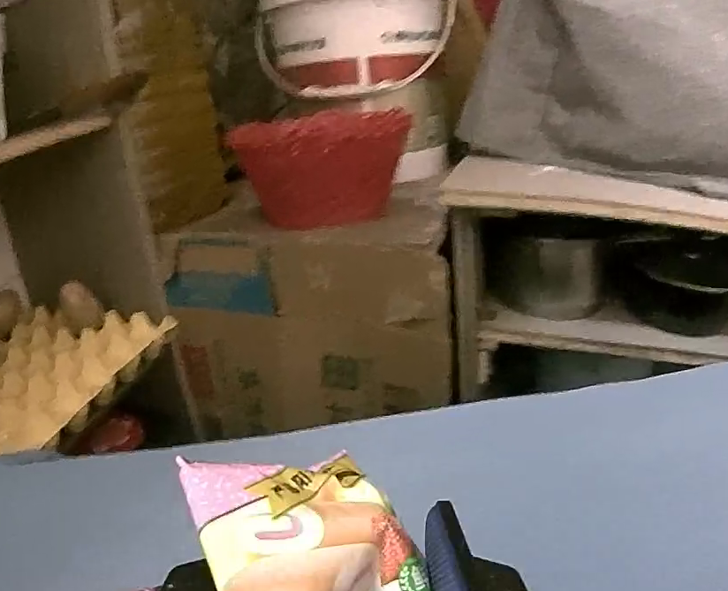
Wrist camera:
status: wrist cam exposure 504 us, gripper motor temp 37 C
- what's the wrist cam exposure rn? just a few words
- 504 us
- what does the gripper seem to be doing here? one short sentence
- It seems to be picking up or moving a colourful packet over a blue surface.
- How far is the blue table located at (606, 487) from where the picture was taken? Roughly is fine.
- 0.26 meters.
- Compute the norm of the vector from the blue table located at (606, 487) to the red basket located at (321, 164). Roughly is fine.
- 0.46 meters.
- Tell me the distance from the viewpoint to the cardboard box located at (307, 328). Roughly is fine.
- 0.62 meters.
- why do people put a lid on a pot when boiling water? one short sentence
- A lid traps heat and steam so the water boils faster.
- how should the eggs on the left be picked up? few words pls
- Gently, with very light grip force
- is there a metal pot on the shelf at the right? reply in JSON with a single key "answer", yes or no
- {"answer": "yes"}
